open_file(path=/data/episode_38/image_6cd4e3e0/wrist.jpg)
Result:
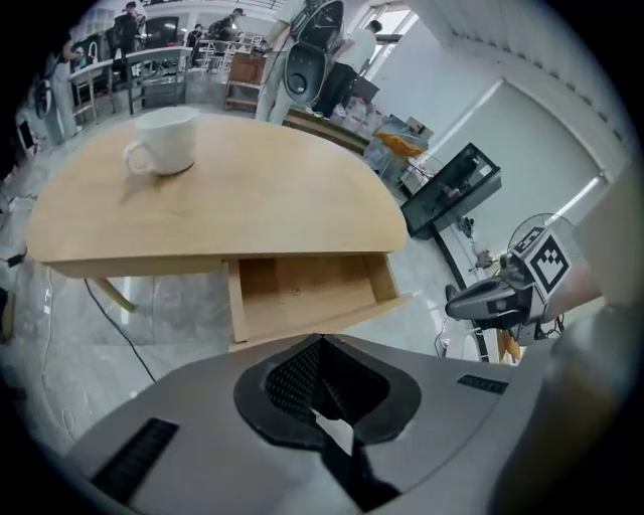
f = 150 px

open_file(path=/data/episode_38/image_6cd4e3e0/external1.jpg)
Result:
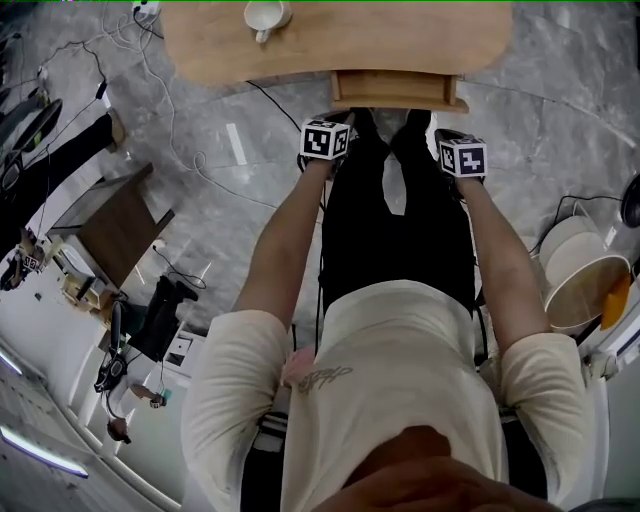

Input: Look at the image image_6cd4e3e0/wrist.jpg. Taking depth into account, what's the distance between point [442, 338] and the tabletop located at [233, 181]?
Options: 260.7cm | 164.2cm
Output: 164.2cm
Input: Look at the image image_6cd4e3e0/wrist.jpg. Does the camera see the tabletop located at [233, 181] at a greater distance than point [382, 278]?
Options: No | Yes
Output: No
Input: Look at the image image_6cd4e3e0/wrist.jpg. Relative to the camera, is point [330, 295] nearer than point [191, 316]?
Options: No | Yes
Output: Yes
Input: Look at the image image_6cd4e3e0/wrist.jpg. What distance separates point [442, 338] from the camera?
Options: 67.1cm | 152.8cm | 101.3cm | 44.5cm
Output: 101.3cm
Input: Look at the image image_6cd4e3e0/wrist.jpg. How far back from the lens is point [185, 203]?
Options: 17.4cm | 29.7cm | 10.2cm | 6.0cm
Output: 17.4cm
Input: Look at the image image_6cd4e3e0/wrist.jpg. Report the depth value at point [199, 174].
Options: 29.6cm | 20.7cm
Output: 20.7cm
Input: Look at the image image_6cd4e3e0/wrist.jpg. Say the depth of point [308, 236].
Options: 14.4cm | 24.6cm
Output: 24.6cm
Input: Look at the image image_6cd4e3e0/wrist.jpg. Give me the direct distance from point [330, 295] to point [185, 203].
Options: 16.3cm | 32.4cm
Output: 32.4cm
